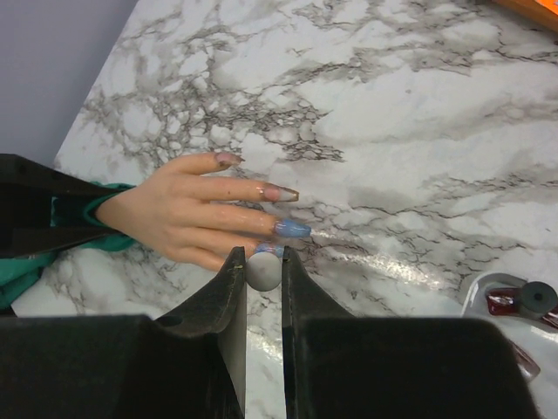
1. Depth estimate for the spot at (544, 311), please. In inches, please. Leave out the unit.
6.0
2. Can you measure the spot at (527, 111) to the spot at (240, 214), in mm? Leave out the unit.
218
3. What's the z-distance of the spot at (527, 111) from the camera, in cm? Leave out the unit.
24.3
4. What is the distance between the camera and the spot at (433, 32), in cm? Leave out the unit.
30.1
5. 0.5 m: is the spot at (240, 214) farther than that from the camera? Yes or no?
no
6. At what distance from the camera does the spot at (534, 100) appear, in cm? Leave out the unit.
24.4
